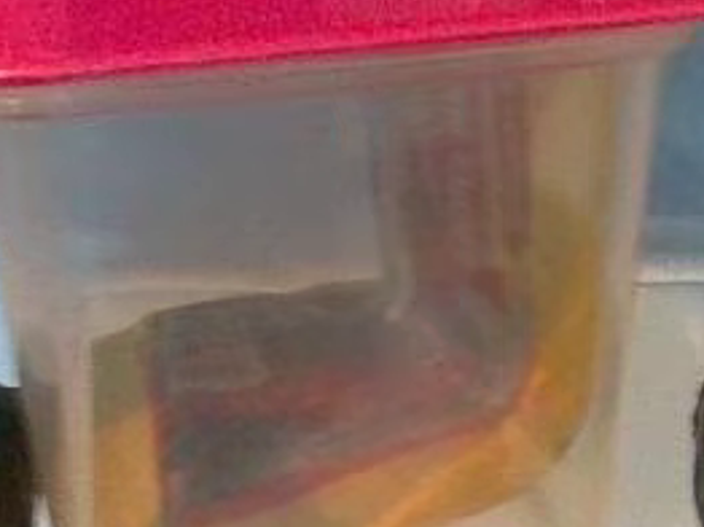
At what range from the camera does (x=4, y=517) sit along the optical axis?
87 mm

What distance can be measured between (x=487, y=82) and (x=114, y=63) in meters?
0.027

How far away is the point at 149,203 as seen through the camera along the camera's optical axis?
8.1 cm

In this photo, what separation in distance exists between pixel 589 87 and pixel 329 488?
0.142 feet

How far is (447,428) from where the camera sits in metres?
0.102

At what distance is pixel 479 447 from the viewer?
4.05 inches

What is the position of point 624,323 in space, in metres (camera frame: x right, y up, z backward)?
(0.026, -0.006, -0.104)

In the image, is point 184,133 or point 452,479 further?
point 452,479

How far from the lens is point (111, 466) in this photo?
0.314 ft

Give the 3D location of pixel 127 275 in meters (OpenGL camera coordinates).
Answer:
(-0.018, -0.001, -0.086)

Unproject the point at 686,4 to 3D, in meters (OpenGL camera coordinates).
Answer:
(0.028, 0.021, -0.093)

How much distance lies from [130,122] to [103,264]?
1.4 centimetres

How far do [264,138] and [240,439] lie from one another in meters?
0.032

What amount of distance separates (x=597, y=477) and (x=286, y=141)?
5.1 centimetres

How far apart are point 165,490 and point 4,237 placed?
0.029 meters

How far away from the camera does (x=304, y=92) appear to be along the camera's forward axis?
0.077 meters

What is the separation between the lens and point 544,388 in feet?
0.334

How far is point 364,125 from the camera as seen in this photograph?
80mm

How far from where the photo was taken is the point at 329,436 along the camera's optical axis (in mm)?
100
